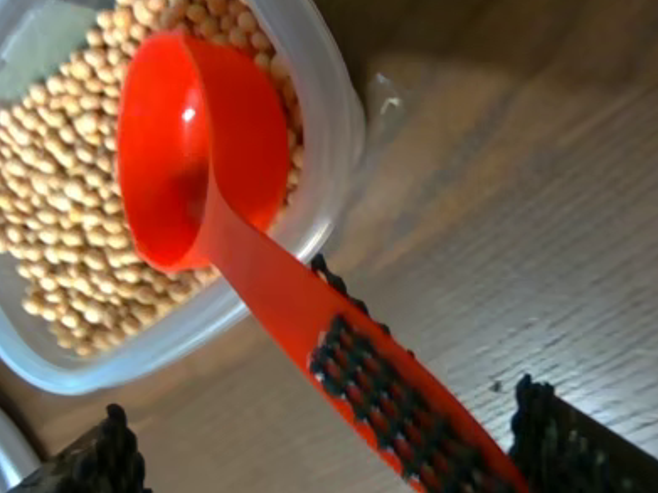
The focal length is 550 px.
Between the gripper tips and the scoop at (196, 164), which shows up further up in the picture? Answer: The scoop at (196, 164) is further up in the picture.
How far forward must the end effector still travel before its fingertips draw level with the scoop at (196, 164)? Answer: Counting only the direction the gripper points, the scoop at (196, 164) is ahead of the jaw tips by 3.4 inches.
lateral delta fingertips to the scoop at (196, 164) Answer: To be in line with the scoop at (196, 164), the fingertips should slide 1.3 inches to the left.
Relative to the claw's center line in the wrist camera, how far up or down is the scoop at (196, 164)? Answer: In the end effector's frame, the scoop at (196, 164)'s up/down displacement from the approach line is 1.1 inches up.
